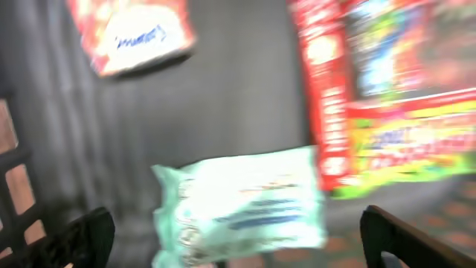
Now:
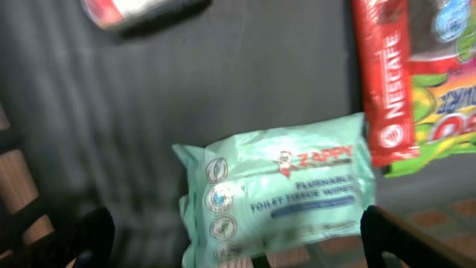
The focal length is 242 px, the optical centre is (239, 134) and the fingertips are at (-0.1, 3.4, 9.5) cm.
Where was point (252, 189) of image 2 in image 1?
[216, 205]
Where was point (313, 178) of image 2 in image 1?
[267, 198]
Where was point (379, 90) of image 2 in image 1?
[320, 129]
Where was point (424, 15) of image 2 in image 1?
[353, 74]
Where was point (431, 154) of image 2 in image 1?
[368, 182]
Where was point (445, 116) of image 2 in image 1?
[376, 152]
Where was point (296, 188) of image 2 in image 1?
[252, 206]
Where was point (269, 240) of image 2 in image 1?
[228, 249]
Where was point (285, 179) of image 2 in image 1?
[243, 198]
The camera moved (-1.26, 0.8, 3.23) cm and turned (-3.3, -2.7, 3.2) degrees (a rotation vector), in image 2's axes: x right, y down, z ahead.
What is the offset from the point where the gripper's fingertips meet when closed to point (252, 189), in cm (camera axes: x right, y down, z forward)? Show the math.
In image 1: (216, 205)
Lens distortion: small
Without the rotation = (216, 205) rotated by (3.3, 2.7, -3.2) degrees = (231, 191)
Shift in x = 231 − 252 = -21 px
Pixels from centre = 231 − 239 = -8 px
Depth = (focal length × move right − pixels from centre × move ahead) ÷ shift = (242 × (-1.26) − (-8) × 3.23) ÷ (-21) = (-304.92 − (-25.84)) ÷ (-21) = -279.08 ÷ (-21) = 13.3 cm
Right of the camera = (x − centre x) × depth ÷ focal length = (252 − 239) × 13.3 ÷ 242 = 0.7 cm
Down from the camera = (y − centre y) × depth ÷ focal length = (189 − 134) × 13.3 ÷ 242 = 3.0 cm
From the fingertips = (right, down, depth) − fingertips = (0.7, 3.0, 13.3) − (-0.1, 3.4, 9.5) = (0.8, -0.4, 3.8) cm
Between the fingers? no
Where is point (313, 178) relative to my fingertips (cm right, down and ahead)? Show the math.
In image 1: (267, 198)
Lens distortion: small
Without the rotation = (267, 198) rotated by (3.3, 2.7, -3.2) degrees = (281, 182)
Shift in x = 281 − 313 = -32 px
Pixels from centre = 281 − 239 = 42 px
Depth = (focal length × move right − pixels from centre × move ahead) ÷ shift = (242 × (-1.26) − 42 × 3.23) ÷ (-32) = (-304.92 − 135.66) ÷ (-32) = -440.58 ÷ (-32) = 13.8 cm
Right of the camera = (x − centre x) × depth ÷ focal length = (313 − 239) × 13.8 ÷ 242 = 4.2 cm
Down from the camera = (y − centre y) × depth ÷ focal length = (178 − 134) × 13.8 ÷ 242 = 2.5 cm
From the fingertips = (right, down, depth) − fingertips = (4.2, 2.5, 13.8) − (-0.1, 3.4, 9.5) = (4.3, -0.9, 4.3) cm
Between the fingers? no
